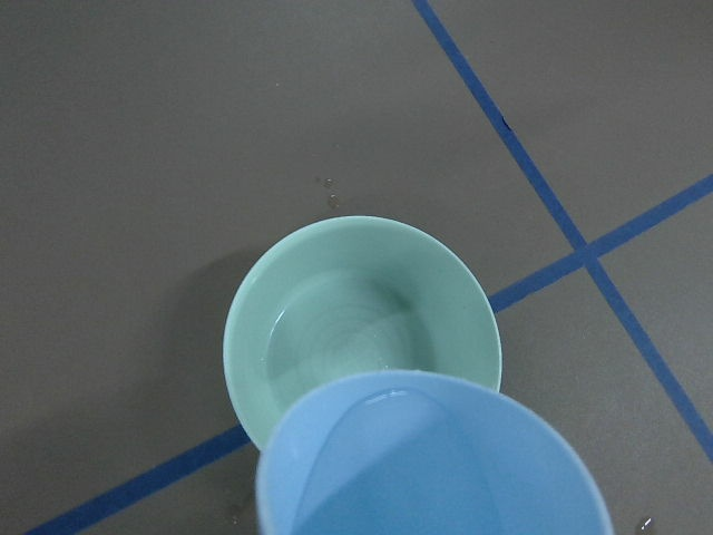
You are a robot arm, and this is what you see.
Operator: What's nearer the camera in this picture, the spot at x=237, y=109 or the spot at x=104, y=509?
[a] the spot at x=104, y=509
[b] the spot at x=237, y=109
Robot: a
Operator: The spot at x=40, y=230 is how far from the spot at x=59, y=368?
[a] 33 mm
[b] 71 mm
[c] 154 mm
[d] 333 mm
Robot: b
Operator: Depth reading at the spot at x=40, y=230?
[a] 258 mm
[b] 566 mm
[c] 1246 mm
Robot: a
